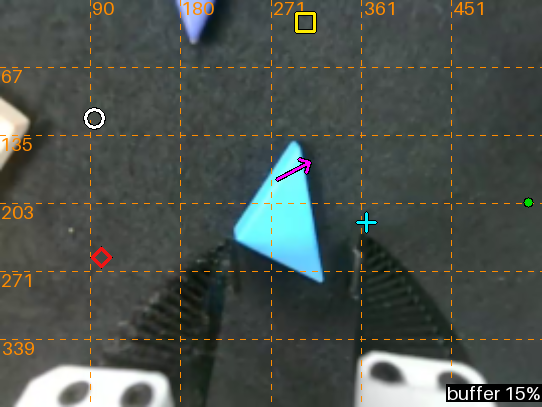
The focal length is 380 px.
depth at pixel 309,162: 5 in
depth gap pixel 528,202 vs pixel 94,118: 1 in
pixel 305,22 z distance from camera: 4 in
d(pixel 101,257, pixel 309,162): 3 in
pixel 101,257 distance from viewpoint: 5 in
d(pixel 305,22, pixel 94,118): 3 in
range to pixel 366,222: 5 in
